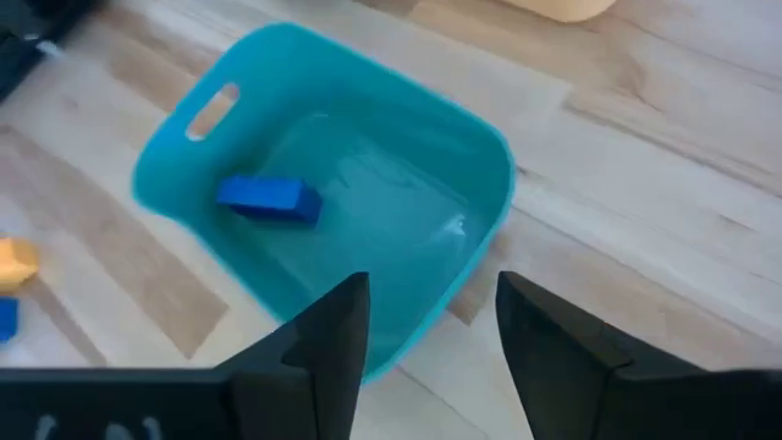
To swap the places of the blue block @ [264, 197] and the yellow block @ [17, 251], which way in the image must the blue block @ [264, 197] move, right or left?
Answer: Left.
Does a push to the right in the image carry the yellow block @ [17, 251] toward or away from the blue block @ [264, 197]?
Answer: Toward.
